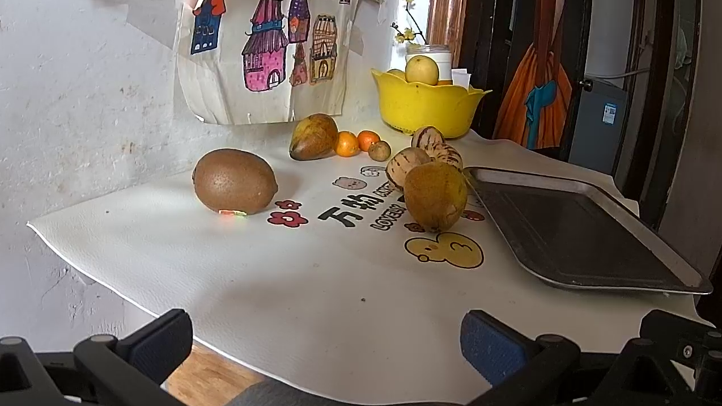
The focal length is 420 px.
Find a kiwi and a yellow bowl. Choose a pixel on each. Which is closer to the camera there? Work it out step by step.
Kiwi: pixel (232, 180), depth ~ 29.4 cm
Yellow bowl: pixel (408, 105), depth ~ 66.4 cm
Comparison: 29.4 < 66.4
Closer to the camera: kiwi
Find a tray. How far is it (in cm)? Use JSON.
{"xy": [566, 231], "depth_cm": 36.5}
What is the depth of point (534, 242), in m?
0.336
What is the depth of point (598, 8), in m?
1.926
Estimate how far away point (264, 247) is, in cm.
27.8
